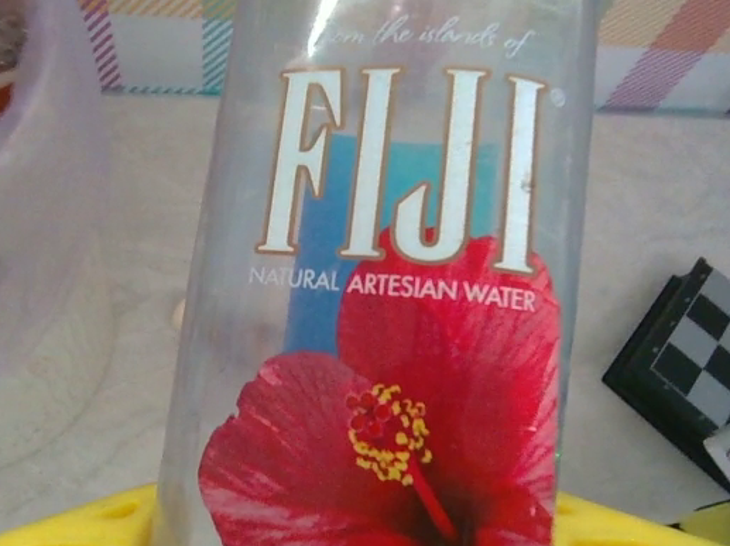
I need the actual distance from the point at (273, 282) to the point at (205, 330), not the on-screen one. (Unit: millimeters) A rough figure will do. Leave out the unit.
11

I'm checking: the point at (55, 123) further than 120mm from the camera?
yes

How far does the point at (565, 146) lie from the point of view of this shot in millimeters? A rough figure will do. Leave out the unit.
72

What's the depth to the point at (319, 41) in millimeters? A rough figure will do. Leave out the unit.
75

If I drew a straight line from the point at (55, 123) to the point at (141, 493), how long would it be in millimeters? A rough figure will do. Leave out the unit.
163

